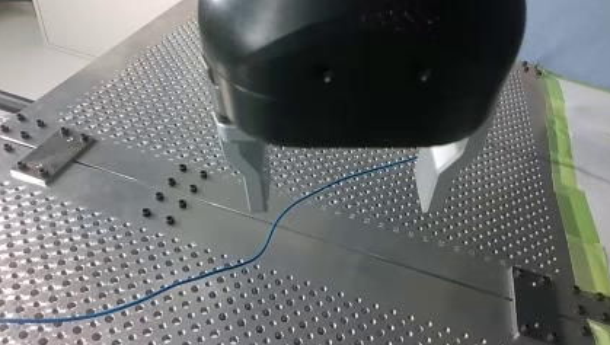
Quick one: depth of the spot at pixel (44, 61)? Tell me briefly.
Roughly 197.9 centimeters.
Say the depth of the spot at pixel (175, 277). Tell me briefly.
47.3 centimeters, roughly.
hey which is further back, the spot at pixel (545, 82) or the spot at pixel (175, 134)
Answer in a sentence.
It's the spot at pixel (545, 82).
From the camera, how far is the spot at pixel (517, 123)? Answer in a sentence.
I'd say 83.1 centimeters.
